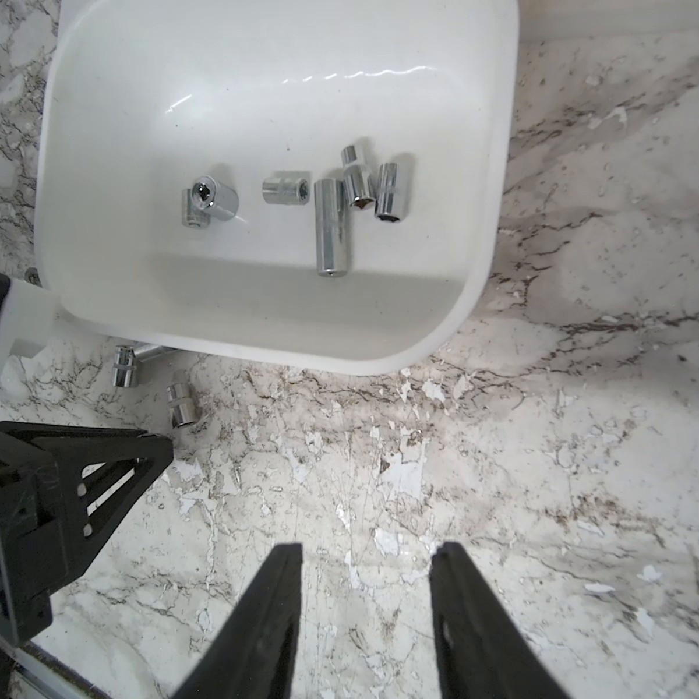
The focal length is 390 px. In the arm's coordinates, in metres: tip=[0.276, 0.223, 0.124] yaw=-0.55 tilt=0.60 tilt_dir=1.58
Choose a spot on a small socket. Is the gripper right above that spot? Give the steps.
Small socket: pixel (281, 190)
Going straight down, the gripper lands at: (433, 458)
Offset right in the picture ≈ -0.084 m
Offset up in the picture ≈ 0.139 m
Picture right, in the arm's axes = (cos(yaw), sin(yaw)) = (cos(-0.55), sin(-0.55)) = (0.853, -0.523)
Picture up, in the arm's axes = (-sin(yaw), cos(yaw)) = (0.523, 0.853)
Move = offset right × picture right + offset up × picture up = -0.084 × (0.853, -0.523) + 0.139 × (0.523, 0.853) = (0.001, 0.162) m
New position = tip + move = (0.276, 0.223) + (0.001, 0.162) = (0.277, 0.385) m
Length of the move = √(0.001² + 0.162²) = 0.162 m
Lined up (within 0.02 m)? 0.162 ≥ 0.02, so no
